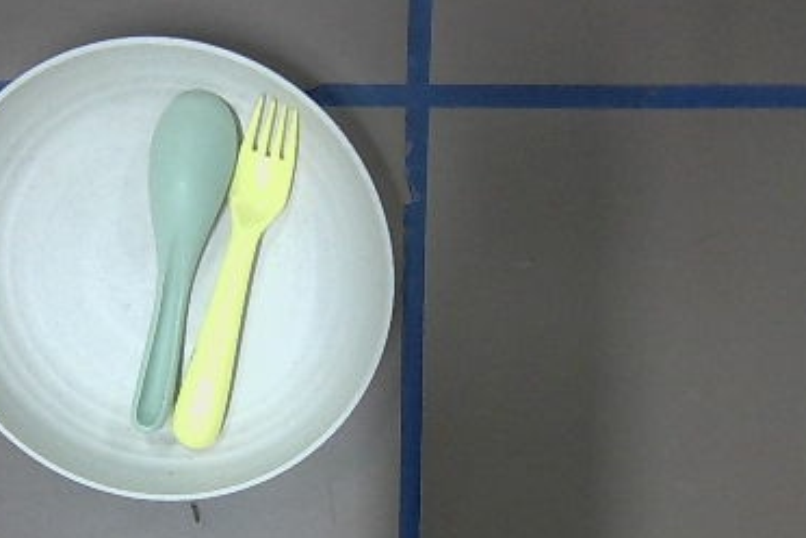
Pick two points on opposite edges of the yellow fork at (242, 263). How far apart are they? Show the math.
Real size ≈ 15.7 cm
Edge pixels: (196, 450), (282, 103)
Size in the image = √((282 - 196)² + (450 - 103)²) = 357 px
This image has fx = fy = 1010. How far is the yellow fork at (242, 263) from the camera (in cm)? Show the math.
Depth = focal length × real size / size in the image = 1010 × 15.7 / 357 = 44.4 cm
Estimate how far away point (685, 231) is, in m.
0.444
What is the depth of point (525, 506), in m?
0.476
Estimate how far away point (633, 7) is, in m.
0.421
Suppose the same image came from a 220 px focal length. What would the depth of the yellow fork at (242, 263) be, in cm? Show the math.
Depth = focal length × real size / size in the image = 220 × 15.7 / 357 = 9.7 cm
